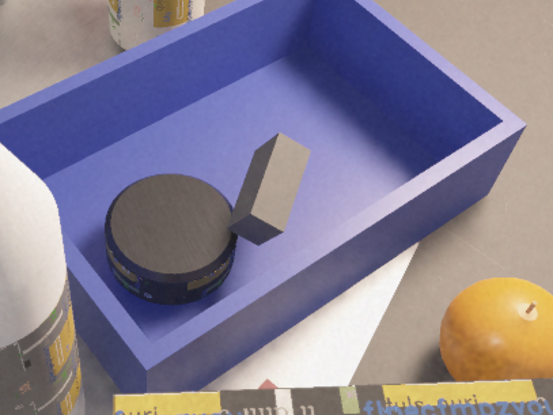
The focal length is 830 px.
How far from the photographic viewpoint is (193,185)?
0.538 meters

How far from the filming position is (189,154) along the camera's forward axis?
0.599m

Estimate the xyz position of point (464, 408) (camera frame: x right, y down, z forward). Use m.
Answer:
(0.064, 0.069, 0.290)

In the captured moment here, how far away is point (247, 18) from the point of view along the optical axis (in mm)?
602

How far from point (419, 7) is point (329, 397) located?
519 millimetres

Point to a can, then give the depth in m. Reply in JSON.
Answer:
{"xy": [170, 238], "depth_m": 0.511}

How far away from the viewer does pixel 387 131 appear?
0.637m

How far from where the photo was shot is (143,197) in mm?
527

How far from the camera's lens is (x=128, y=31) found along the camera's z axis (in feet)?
2.079

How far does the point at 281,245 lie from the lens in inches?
22.12

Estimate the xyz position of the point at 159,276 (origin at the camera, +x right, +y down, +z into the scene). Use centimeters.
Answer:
(-7.1, 4.2, 49.6)

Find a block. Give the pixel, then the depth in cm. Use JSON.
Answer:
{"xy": [269, 189], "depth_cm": 50.5}

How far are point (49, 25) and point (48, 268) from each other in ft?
1.295

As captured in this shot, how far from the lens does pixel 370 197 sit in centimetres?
59.6
